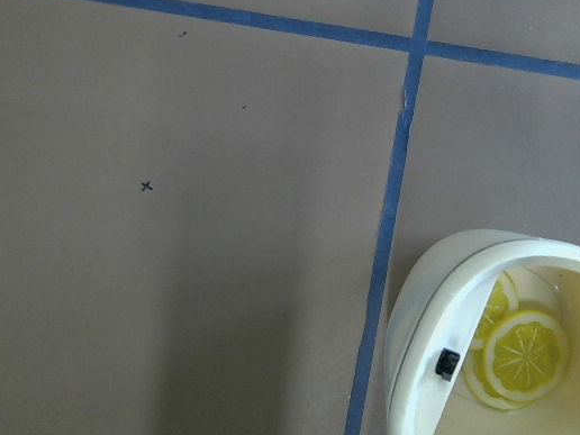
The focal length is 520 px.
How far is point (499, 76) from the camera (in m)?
0.353
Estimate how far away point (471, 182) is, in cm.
35.3
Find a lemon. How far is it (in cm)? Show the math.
Position in the image: (526, 346)
Opposite edges: (525, 310), (525, 401)
Apparent span = 401 - 310 = 91 px
Real span: about 6.1 cm
Distance = focal length * real span / apparent span = 520 * 6.1 / 91 = 34.9 cm
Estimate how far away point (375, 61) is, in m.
0.354
